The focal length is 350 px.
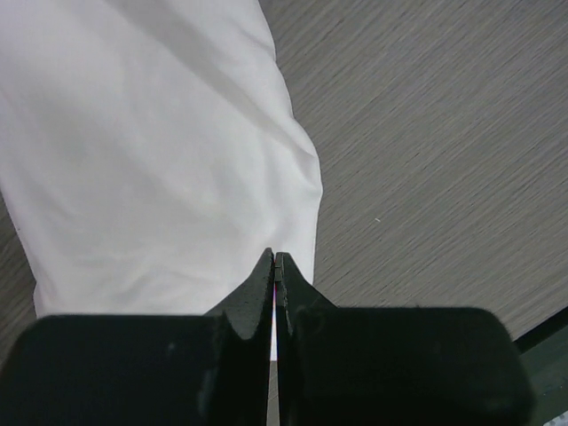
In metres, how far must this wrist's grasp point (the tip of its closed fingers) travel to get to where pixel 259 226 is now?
0.047

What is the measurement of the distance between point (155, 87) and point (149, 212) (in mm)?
66

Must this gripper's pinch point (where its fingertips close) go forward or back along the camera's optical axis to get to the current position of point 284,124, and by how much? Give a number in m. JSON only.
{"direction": "forward", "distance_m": 0.021}

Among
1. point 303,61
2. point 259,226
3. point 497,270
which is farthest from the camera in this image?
point 497,270

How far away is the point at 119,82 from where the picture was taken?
0.161 m

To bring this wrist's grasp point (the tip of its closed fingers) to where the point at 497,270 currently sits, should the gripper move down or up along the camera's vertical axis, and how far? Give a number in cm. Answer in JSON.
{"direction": "down", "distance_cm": 2.1}

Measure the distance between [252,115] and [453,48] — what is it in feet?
0.356

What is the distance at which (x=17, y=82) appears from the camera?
15.6cm

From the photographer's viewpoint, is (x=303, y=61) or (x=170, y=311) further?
(x=170, y=311)

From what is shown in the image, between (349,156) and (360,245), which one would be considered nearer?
(349,156)

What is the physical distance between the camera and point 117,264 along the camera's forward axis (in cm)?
19.3

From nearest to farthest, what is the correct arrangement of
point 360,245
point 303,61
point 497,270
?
point 303,61
point 360,245
point 497,270

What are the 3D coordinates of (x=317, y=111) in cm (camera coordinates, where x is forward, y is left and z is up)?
(18.0, -1.7, 5.4)

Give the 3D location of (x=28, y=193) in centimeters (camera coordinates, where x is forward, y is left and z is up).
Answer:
(17.7, 13.1, 1.1)

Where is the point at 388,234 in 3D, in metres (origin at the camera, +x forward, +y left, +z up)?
(0.219, -0.065, -0.012)

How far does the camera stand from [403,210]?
0.699ft

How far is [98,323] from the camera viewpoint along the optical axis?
0.034 metres

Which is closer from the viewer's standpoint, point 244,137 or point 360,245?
point 244,137

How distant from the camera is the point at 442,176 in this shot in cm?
20.7

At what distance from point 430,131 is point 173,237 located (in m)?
0.156

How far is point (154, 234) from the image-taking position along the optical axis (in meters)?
0.195

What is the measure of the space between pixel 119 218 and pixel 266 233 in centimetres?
8.1

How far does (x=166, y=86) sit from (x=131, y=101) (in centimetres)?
1.8

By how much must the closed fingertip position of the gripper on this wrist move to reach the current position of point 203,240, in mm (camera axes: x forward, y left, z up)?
(49, 43, 3)

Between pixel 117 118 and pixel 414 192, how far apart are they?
167mm

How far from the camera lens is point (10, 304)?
20.2 cm

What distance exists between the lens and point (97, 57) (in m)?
0.156
